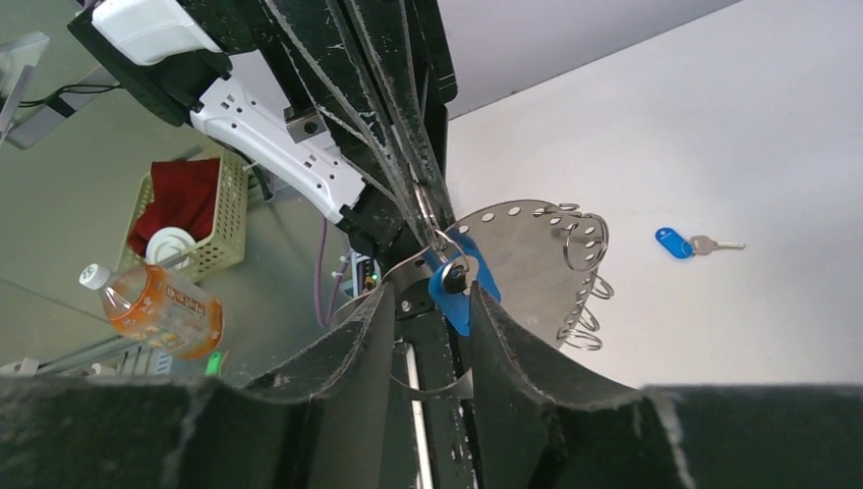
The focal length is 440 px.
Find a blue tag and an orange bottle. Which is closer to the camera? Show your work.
Blue tag: pixel (673, 241), depth ≈ 50.5 cm
Orange bottle: pixel (163, 313), depth ≈ 59.3 cm
Comparison: 50.5 < 59.3
Closer: blue tag
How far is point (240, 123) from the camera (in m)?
0.475
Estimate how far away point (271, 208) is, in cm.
81.7
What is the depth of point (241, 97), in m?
0.478
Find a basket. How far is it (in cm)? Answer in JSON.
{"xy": [217, 252], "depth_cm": 72.9}
